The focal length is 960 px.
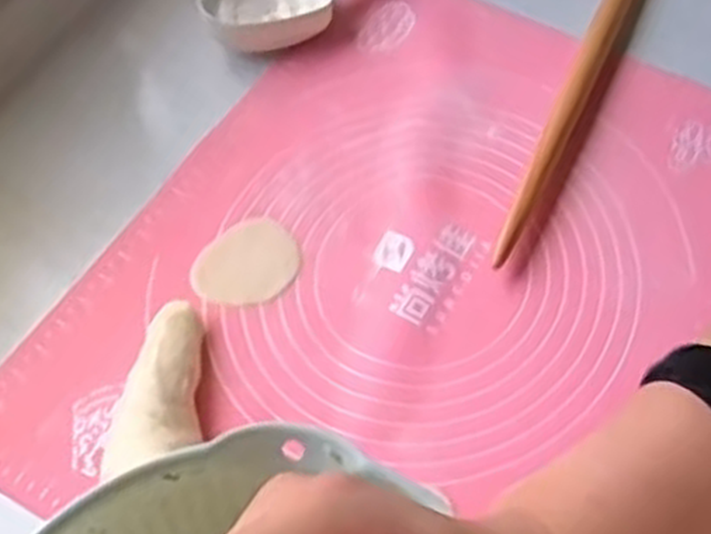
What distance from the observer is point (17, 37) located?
792 millimetres

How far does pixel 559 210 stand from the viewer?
0.675 meters

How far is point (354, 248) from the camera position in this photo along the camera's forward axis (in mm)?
672

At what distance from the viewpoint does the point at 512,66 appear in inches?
29.30

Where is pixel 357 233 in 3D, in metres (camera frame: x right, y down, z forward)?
(0.003, -0.024, 0.681)

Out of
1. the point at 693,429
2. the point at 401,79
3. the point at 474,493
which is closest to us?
the point at 693,429

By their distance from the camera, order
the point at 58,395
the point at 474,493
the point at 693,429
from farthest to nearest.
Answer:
the point at 58,395
the point at 474,493
the point at 693,429

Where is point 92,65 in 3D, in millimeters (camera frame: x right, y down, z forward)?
(-219, -172, 842)

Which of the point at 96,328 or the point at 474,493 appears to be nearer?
the point at 474,493

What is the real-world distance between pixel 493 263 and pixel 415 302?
0.197ft

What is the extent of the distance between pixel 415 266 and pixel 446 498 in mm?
160

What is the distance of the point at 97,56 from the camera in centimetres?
85.0

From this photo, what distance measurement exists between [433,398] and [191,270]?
0.189m

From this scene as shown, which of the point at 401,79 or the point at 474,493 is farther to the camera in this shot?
the point at 401,79

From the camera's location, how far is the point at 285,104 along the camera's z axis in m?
0.746

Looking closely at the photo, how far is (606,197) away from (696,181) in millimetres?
68

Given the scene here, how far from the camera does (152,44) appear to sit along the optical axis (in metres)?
0.940

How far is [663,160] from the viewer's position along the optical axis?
687 millimetres

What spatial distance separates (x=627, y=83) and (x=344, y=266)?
0.864 ft

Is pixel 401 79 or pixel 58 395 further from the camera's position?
pixel 401 79

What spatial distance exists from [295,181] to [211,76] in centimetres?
26.6

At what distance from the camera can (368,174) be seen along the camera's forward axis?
2.317 ft

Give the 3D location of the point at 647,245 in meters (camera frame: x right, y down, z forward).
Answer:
(0.205, -0.015, 0.652)
